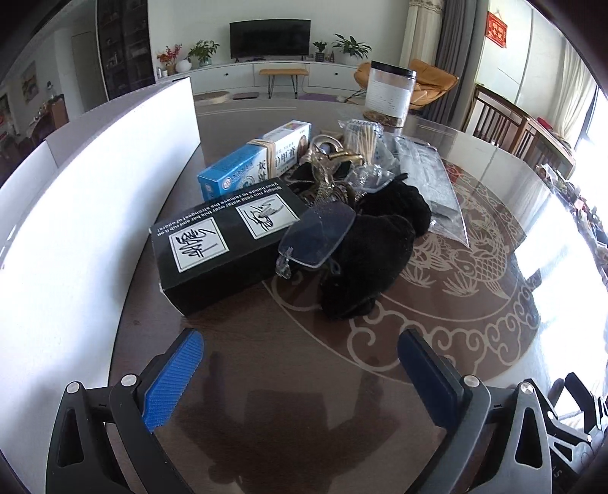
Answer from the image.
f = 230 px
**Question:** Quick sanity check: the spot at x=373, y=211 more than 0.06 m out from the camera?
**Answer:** Yes

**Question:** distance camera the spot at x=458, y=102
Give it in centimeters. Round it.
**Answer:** 159

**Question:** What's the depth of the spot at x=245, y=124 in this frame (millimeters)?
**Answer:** 314

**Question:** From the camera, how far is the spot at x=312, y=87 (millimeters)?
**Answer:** 2097

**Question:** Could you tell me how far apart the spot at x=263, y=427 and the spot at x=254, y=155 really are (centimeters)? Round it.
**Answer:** 19

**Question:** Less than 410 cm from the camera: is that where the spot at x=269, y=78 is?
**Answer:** Yes

